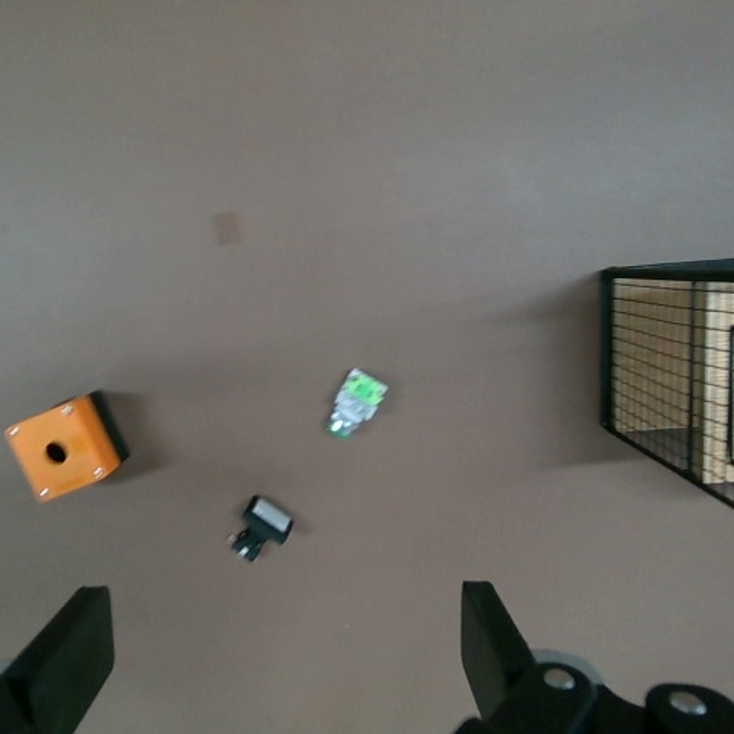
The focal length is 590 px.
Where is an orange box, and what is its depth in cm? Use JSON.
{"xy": [69, 447], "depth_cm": 54.3}
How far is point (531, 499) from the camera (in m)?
0.604
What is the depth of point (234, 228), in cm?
56.5
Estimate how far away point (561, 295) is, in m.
0.567
